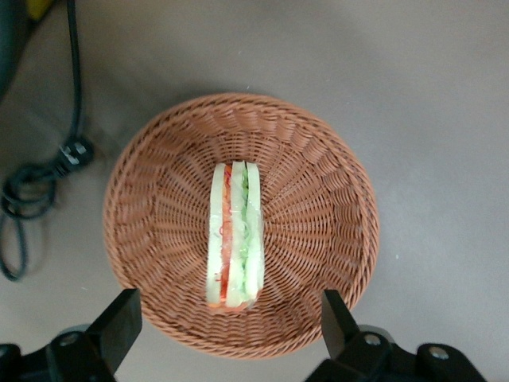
Operator: For the fingers to point straight at the basket at <334, 192>, how much horizontal and vertical travel is needed?
Robot: 10.0 centimeters right, 2.5 centimeters up
Operator: What distance is the sandwich at <232, 236> from the robot's fingertips?
Robot: around 12.6 centimeters
Operator: How far ahead, along the approach direction, is the basket at <334, 192> from the gripper fingers?
Robot: around 18.9 centimeters
